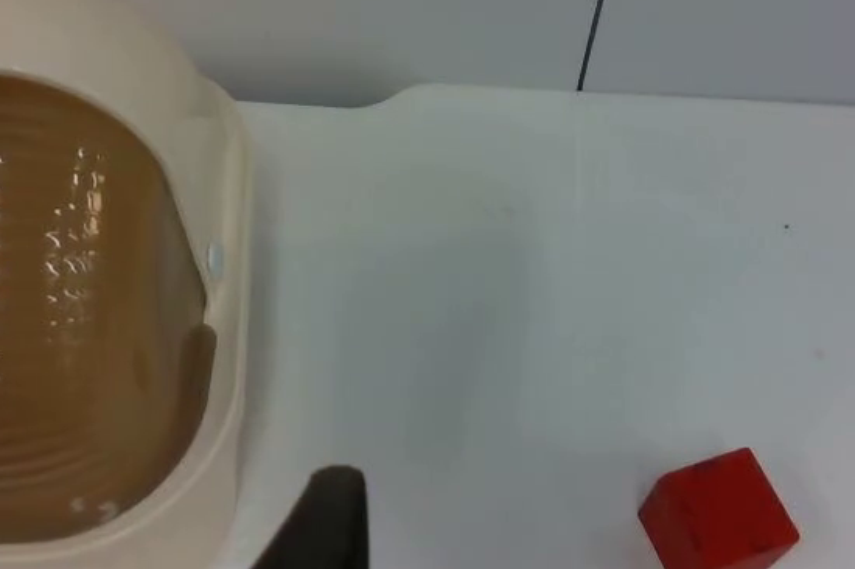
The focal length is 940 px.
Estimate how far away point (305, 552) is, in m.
0.091
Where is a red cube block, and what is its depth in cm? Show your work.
Pixel: (718, 521)
Opposite edges: (655, 551), (775, 491)
Span in pixels = √((775 − 655)² + (551 − 491)²) = 134 px
Actual span ≈ 6.8 cm
Depth = focal length × actual span ÷ span in pixels = 940 × 6.8 ÷ 134 = 47.7 cm
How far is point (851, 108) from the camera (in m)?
0.684
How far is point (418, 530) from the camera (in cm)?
49.7
